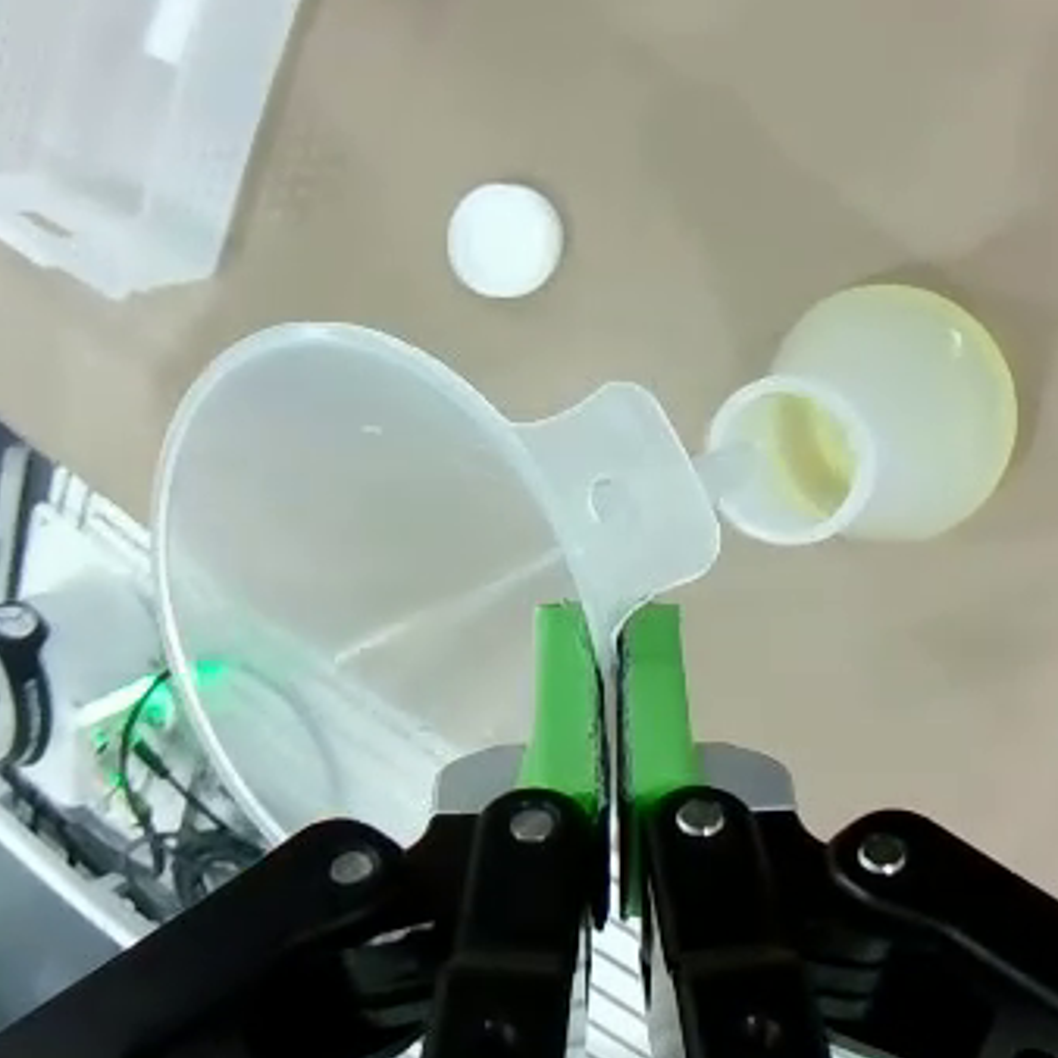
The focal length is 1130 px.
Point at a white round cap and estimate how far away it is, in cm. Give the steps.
Location: (508, 233)
Edges: (505, 183), (505, 295)
Span in the image = 295 - 183 = 112 px
Physical span ≈ 5.3 cm
Depth = focal length × physical span / span in the image = 1130 × 5.3 / 112 = 53.5 cm
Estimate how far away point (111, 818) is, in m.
0.849
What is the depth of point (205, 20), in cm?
52.4
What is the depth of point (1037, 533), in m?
0.433
